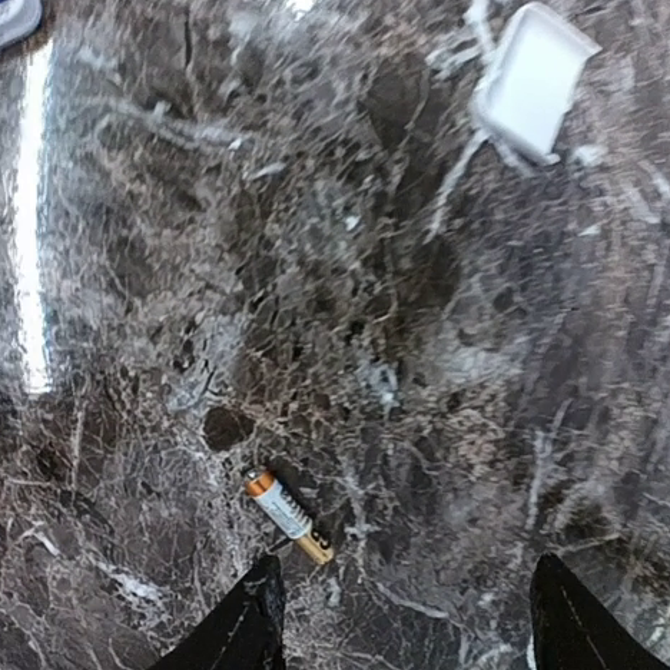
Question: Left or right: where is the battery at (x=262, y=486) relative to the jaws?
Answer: Left.

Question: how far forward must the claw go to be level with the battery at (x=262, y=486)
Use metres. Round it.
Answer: ~0.05 m.

